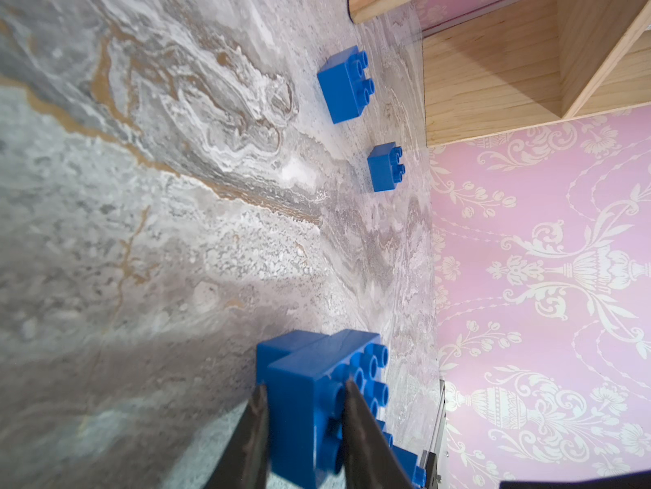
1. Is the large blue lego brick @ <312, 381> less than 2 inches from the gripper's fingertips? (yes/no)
Yes
